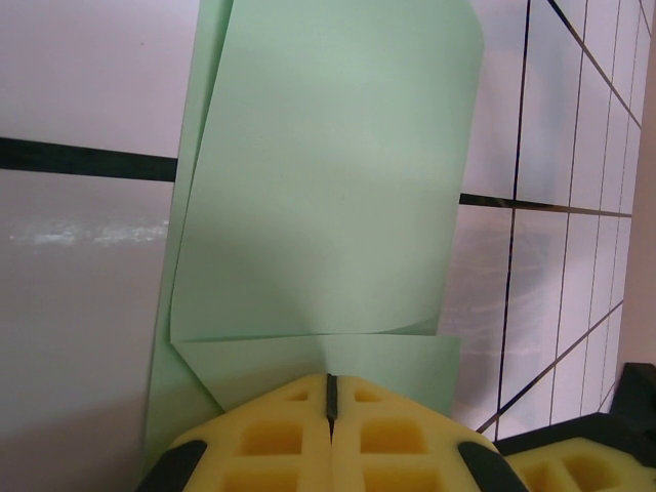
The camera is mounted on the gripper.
### From the viewpoint of this shot, is the surface at (417, 301) under 6 cm away?
nope

### what depth is the surface at (352, 192) at
10.1 cm

### What's the distance between the surface at (417, 301) and the surface at (242, 426)?
7.4 cm

### Say how far the surface at (183, 349) is from the surface at (311, 417).
2.6 cm

### Kindly provide the distance between the surface at (485, 445) and the surface at (600, 48).
32.1 cm

### I'd like the distance from the camera to the surface at (183, 349).
7.2 cm

